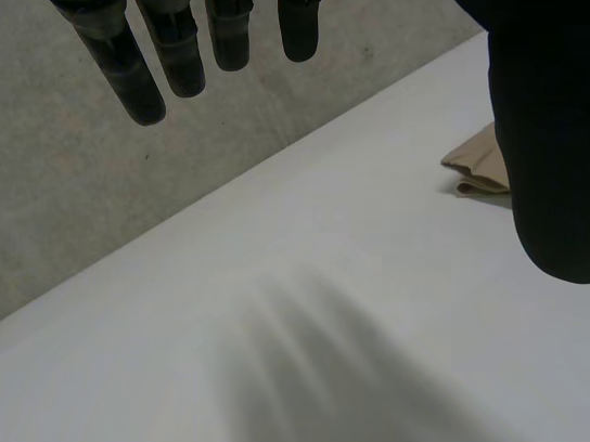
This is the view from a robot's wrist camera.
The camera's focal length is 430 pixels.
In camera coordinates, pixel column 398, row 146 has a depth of 56.4 cm.
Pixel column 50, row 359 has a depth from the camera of 45.7 cm.
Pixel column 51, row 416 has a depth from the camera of 38.0 cm.
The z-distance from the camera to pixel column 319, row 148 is 66.2 cm.
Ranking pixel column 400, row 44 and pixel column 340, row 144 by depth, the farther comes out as pixel column 400, row 44.
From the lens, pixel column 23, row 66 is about 58.9 cm away.
